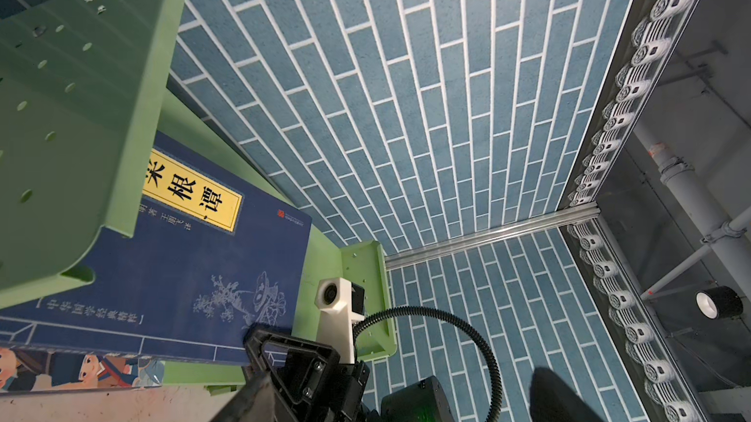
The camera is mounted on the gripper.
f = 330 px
1. Switching this landscape shot to portrait by rotating it 90 degrees to the left, is the cartoon-face book at <48, 368> below or above the navy book at <175, 270>?
(A) above
(B) below
B
2. If this camera image were flipped horizontally twice, which side of the cartoon-face book at <48, 368> would the navy book at <175, 270> be on: right or left?
(A) right
(B) left
A
3. In a Cartesian frame with y pointing up over the image, would subtracting the y of the cartoon-face book at <48, 368> from the y of the navy book at <175, 270> give a positive or negative number?
(A) negative
(B) positive
B
